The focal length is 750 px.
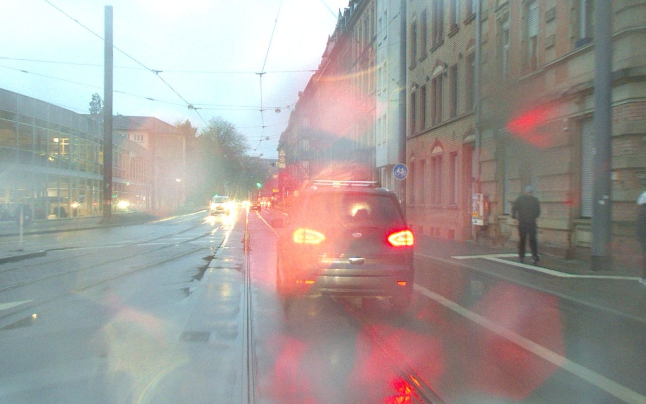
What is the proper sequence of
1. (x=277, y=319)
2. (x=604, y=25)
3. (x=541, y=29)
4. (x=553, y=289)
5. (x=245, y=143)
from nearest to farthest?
(x=277, y=319)
(x=553, y=289)
(x=604, y=25)
(x=541, y=29)
(x=245, y=143)

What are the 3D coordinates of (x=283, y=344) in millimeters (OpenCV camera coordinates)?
(-491, 1691, 9340)

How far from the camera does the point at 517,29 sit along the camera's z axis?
2324cm

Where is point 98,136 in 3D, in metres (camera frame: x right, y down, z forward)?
(-17.43, -4.85, 57.59)

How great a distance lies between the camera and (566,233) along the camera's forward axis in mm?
19230

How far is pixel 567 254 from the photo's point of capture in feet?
62.3

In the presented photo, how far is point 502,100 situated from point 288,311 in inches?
658

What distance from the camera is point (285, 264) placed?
9.57 metres

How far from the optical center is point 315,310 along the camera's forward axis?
31.3ft

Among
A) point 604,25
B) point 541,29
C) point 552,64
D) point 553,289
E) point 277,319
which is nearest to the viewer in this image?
point 277,319

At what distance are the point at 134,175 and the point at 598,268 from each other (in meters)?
65.4

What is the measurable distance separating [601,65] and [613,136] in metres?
1.91

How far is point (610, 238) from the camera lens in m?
17.0

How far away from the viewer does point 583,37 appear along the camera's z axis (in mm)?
18350

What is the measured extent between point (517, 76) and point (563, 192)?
5.23m

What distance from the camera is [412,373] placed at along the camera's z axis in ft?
31.0

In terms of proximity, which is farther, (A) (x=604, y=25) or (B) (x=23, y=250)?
(B) (x=23, y=250)

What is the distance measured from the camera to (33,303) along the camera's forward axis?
33.9ft

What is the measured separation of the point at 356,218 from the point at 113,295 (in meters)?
4.56

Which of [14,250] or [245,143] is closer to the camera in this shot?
[14,250]

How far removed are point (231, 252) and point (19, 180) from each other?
120ft

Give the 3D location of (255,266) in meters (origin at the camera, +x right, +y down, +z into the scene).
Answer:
(-0.85, 0.78, 9.50)

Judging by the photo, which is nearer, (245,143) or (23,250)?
(23,250)
